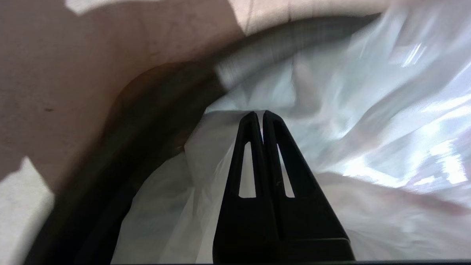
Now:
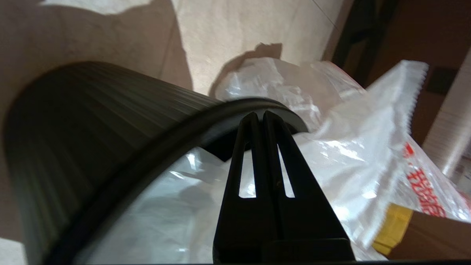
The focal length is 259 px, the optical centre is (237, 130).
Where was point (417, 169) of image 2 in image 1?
out of view
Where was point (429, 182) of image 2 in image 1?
out of view
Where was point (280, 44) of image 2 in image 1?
[378, 13]
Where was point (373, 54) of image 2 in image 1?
out of view
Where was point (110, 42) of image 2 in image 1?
[187, 39]
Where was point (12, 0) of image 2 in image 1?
[101, 13]
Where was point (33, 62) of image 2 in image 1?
[121, 68]
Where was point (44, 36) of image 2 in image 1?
[128, 42]
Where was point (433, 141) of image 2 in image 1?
out of view
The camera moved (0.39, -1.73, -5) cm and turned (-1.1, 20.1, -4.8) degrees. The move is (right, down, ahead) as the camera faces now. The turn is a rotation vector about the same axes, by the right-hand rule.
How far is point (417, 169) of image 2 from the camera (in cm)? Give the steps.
In image 1: out of view, so can't triangulate
Depth by eye: about 38.9 cm
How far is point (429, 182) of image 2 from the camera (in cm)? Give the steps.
In image 1: out of view, so can't triangulate
Depth by eye: about 38.8 cm
